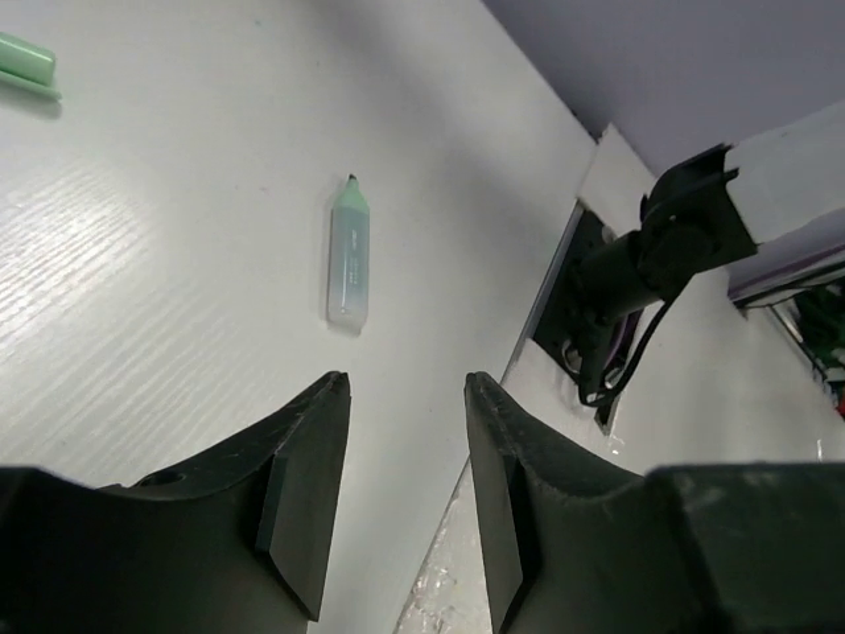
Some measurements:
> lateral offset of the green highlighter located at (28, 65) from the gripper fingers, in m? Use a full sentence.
To line the gripper up with the green highlighter located at (28, 65), it needs to move 0.166m left.
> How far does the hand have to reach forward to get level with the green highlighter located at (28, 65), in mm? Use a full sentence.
The fingertips would draw level with the green highlighter located at (28, 65) after a forward move of 145mm.
